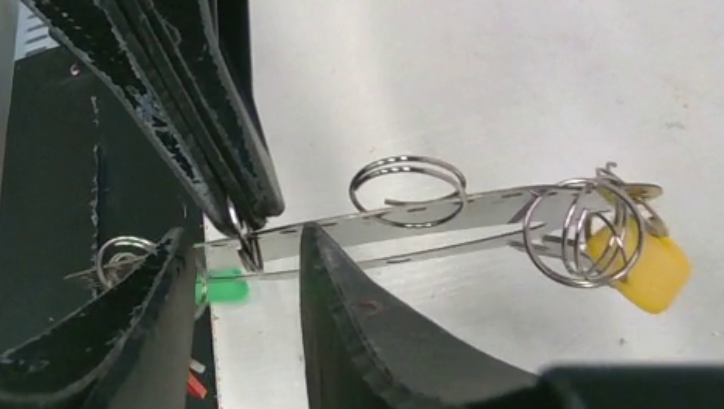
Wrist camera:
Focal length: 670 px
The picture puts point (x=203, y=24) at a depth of 12 centimetres.
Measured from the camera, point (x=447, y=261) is 31 centimetres away.
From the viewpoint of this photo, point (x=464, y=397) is 7 centimetres away.
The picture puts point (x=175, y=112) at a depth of 13 centimetres.
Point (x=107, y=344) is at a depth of 8 centimetres.
